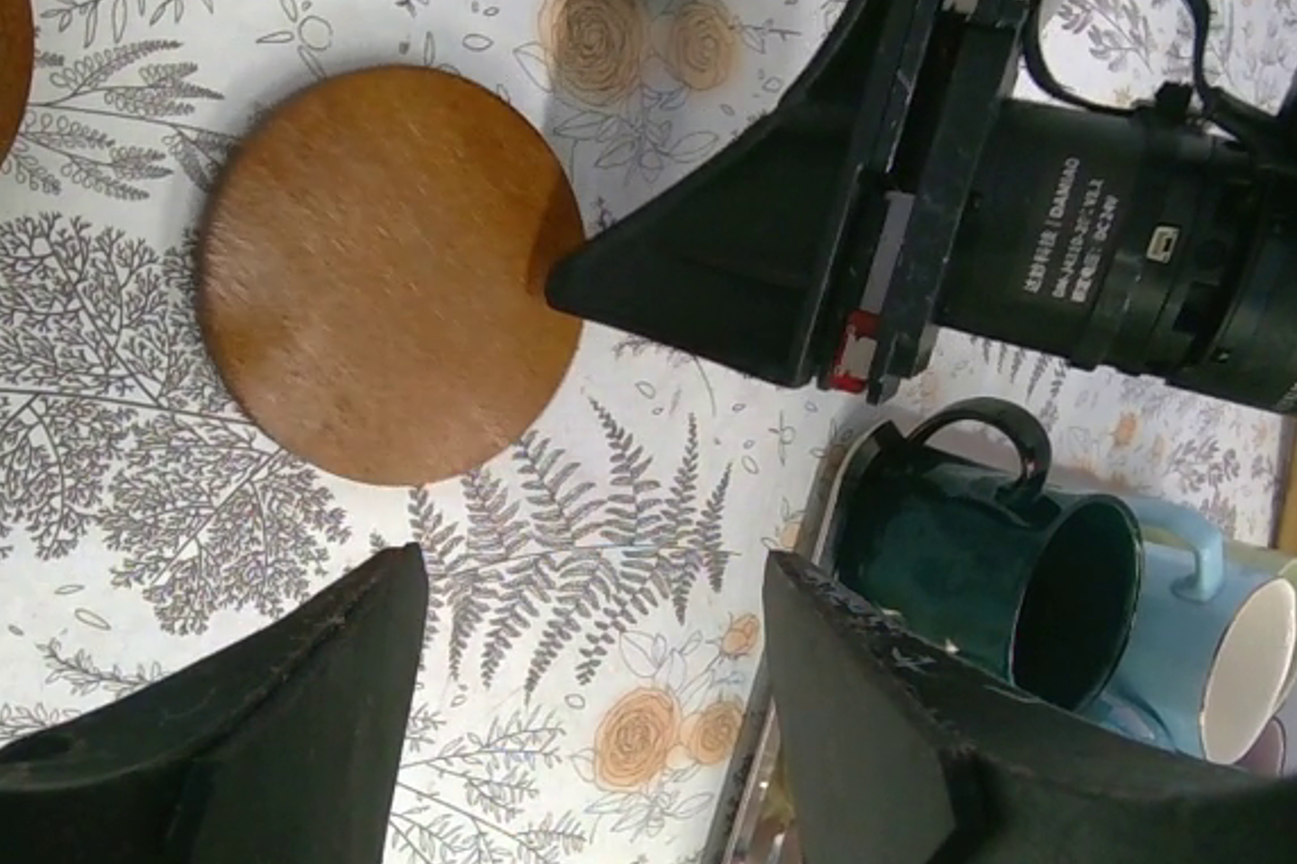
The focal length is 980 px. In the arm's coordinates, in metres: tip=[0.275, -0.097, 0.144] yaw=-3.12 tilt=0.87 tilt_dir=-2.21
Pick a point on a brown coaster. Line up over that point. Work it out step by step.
Brown coaster: pixel (395, 223)
Where the gripper would land: (299, 431)
Offset right in the image: about 0.026 m
Offset up in the image: about 0.051 m
Image right, in the arm's axes = (cos(yaw), sin(yaw)) = (cos(-3.12), sin(-3.12)) = (-1.000, -0.022)
Image up, in the arm's axes = (-sin(yaw), cos(yaw)) = (0.022, -1.000)
Move = offset right * image right + offset up * image up = 0.026 * (-1.000, -0.022) + 0.051 * (0.022, -1.000) = (-0.025, -0.052) m
New position = tip + move = (0.275, -0.097) + (-0.025, -0.052) = (0.250, -0.149) m
Distance to move = sqrt((-0.025)^2 + (-0.052)^2) = 0.058 m
Already lined up (within 0.02 m)? 0.058 >= 0.02, so no
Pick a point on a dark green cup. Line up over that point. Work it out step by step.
Dark green cup: pixel (989, 552)
Where the gripper would land: (299, 431)
Offset right in the image: about 0.220 m
Offset up in the image: about -0.060 m
Image right, in the arm's axes = (cos(yaw), sin(yaw)) = (cos(-3.12), sin(-3.12)) = (-1.000, -0.022)
Image up, in the arm's axes = (-sin(yaw), cos(yaw)) = (0.022, -1.000)
Move = offset right * image right + offset up * image up = 0.220 * (-1.000, -0.022) + (-0.060) * (0.022, -1.000) = (-0.221, 0.055) m
New position = tip + move = (0.275, -0.097) + (-0.221, 0.055) = (0.054, -0.042) m
Distance to move = sqrt((-0.221)^2 + 0.055^2) = 0.228 m
Already lined up (within 0.02 m)? 0.228 >= 0.02, so no
